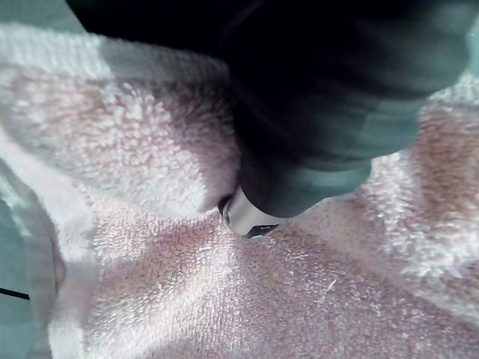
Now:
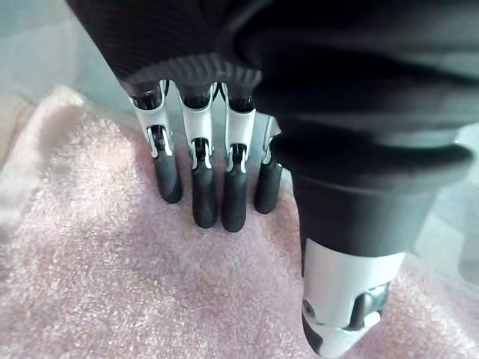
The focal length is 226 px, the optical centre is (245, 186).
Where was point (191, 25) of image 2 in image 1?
on the gripper
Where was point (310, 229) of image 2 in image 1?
on the gripper
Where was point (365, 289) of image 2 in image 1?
moved
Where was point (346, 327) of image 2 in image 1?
on the gripper
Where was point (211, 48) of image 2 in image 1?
on the gripper
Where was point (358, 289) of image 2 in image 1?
moved
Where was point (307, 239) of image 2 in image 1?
on the gripper
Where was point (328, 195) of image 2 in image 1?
on the gripper
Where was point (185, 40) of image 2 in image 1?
on the gripper
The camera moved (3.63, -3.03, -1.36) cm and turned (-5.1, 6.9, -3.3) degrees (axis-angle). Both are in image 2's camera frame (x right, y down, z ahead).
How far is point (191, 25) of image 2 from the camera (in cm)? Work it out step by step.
Same point in image 1: it moves with the camera, so can't triangulate
Depth by eye ≈ 6.0 cm
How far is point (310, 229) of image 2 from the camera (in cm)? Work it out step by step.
Same point in image 1: it moves with the camera, so can't triangulate
Depth by eye ≈ 7.2 cm
